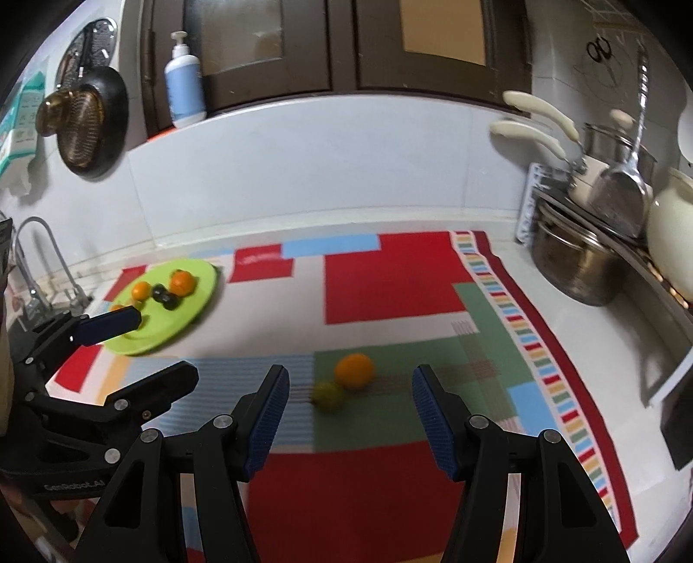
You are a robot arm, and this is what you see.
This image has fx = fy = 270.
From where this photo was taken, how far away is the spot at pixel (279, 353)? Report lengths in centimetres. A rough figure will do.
It's about 27 cm away.

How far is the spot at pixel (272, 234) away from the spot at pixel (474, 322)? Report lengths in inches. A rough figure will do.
Around 13 in.

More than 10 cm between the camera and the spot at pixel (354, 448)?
Yes

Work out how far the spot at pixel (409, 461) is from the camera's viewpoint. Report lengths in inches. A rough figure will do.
Estimated at 7 in.

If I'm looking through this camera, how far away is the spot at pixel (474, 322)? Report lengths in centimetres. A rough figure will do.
It's roughly 29 cm from the lens.

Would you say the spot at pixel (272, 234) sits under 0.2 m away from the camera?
No

